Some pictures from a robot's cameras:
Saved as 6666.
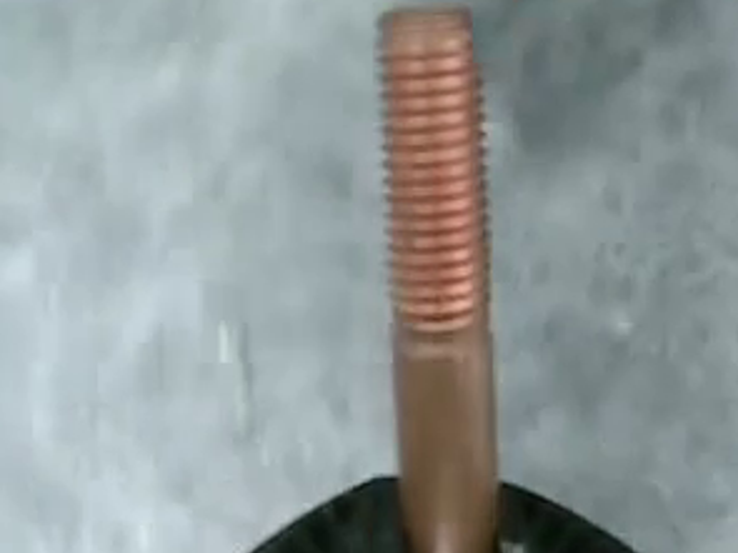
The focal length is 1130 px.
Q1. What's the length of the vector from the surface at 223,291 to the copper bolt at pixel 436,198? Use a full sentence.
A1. Between the surface at 223,291 and the copper bolt at pixel 436,198, the distance is 82 mm.

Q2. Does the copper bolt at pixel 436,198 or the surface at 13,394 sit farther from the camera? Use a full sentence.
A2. Comparing the surface at 13,394 and the copper bolt at pixel 436,198, the more distant object is the surface at 13,394.

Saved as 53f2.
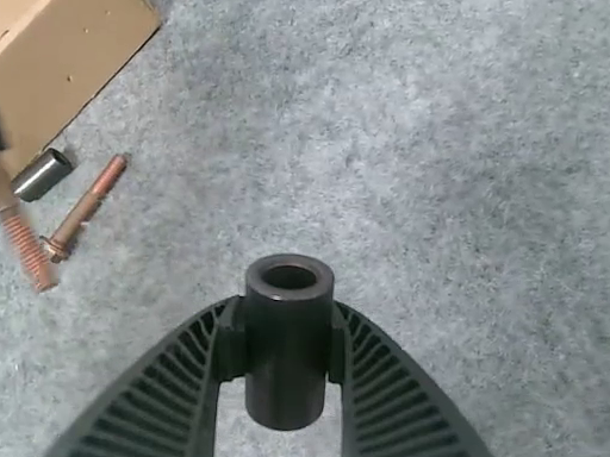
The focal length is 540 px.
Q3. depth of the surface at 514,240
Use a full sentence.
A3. The z-distance from the camera to the surface at 514,240 is 253 mm.

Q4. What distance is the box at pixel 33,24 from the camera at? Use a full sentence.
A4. The distance from the camera to the box at pixel 33,24 comes out to 300 mm.

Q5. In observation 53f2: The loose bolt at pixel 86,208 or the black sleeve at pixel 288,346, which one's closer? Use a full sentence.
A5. When the black sleeve at pixel 288,346 and the loose bolt at pixel 86,208 are compared by distance to the camera, the closer is the black sleeve.

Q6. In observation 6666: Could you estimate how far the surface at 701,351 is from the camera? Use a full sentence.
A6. The distance from the camera to the surface at 701,351 is 173 mm.

